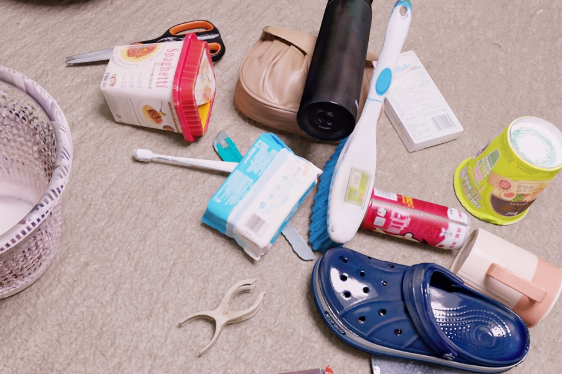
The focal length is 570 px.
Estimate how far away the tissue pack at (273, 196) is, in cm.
69.7
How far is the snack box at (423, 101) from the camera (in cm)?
84.5
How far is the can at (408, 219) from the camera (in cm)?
72.8
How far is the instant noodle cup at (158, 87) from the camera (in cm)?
75.1
